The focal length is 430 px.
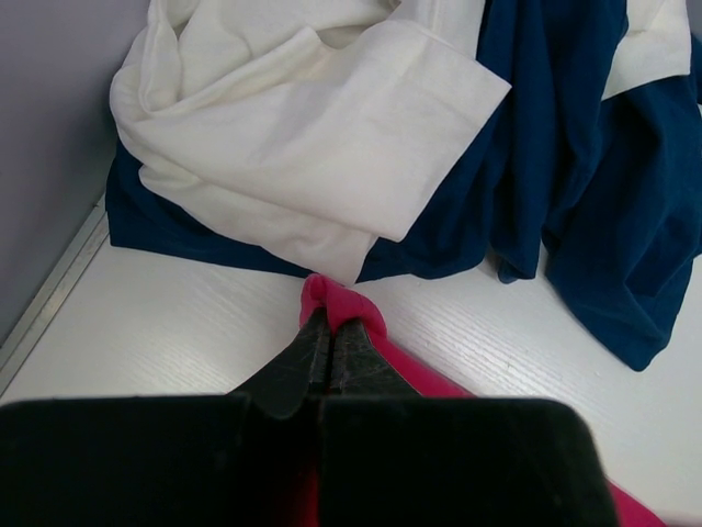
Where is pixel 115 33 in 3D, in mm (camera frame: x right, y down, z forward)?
(-126, -124, 224)

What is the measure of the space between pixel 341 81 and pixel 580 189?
14.1 centimetres

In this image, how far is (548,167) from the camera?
0.746ft

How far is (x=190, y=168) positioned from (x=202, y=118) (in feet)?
0.088

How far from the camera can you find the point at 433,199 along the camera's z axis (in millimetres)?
245

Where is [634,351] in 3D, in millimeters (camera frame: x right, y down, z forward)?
(207, 61, 314)

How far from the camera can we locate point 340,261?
0.262 m

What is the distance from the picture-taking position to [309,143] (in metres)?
0.219

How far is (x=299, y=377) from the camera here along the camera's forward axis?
86mm

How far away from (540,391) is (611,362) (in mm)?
60

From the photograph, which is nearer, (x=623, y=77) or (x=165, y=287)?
(x=623, y=77)

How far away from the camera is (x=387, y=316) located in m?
0.299

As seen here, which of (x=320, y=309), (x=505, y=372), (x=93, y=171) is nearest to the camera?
(x=320, y=309)

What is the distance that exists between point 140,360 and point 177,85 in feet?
0.571

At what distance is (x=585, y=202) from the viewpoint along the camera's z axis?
260mm

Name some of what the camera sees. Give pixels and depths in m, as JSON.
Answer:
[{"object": "navy shirt", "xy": [570, 198], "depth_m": 0.237}, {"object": "white shirt", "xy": [319, 144], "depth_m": 0.221}]

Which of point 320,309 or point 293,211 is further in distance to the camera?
point 293,211

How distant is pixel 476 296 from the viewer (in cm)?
30.6
